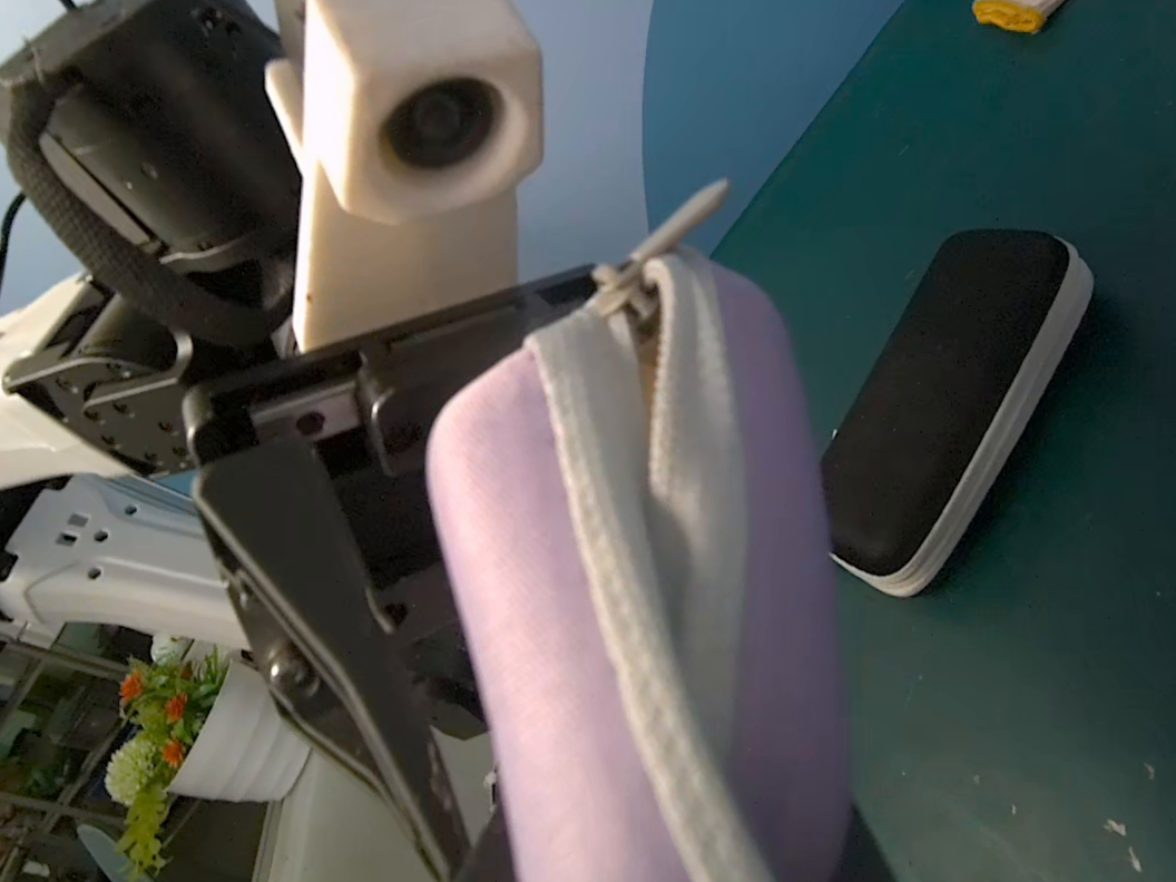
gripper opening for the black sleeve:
7.7 cm
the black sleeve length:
17.6 cm
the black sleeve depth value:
34.2 cm
